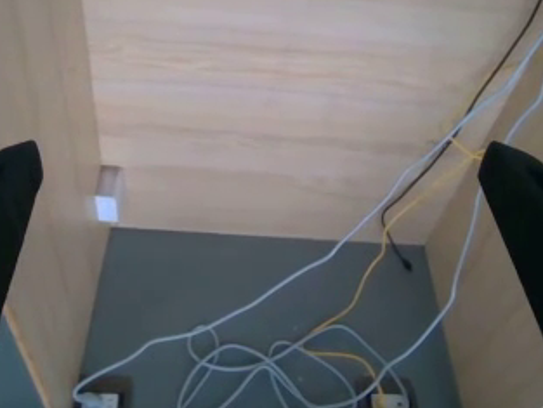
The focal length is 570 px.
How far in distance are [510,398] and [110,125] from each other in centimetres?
85.8

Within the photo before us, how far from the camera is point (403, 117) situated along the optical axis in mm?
1101

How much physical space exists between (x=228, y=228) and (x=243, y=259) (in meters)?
0.08

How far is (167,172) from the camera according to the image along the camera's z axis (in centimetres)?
119.3

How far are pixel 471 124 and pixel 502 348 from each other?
0.40 m

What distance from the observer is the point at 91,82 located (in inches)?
39.32

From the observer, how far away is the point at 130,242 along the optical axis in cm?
129.0

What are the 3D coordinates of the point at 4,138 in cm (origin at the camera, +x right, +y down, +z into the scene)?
(-28.8, -7.0, 60.2)

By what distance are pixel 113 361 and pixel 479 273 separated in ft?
2.39

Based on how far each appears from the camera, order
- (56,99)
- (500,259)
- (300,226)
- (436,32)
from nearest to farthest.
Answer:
(56,99)
(436,32)
(500,259)
(300,226)

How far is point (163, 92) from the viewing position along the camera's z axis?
1.03 m

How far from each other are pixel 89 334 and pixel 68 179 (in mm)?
406

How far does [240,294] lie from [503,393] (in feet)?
1.73

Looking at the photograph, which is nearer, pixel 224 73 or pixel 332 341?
pixel 224 73

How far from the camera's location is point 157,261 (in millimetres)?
1273

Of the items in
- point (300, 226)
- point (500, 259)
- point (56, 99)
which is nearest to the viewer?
point (56, 99)

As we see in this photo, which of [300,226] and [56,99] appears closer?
[56,99]

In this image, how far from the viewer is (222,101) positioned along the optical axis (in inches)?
41.47

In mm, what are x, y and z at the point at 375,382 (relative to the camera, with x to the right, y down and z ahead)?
(202, 353, 1182)

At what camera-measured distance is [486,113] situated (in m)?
1.08

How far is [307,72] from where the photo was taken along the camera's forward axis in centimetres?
101.3

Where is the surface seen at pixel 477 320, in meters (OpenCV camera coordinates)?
(0.389, 0.221, 1.152)
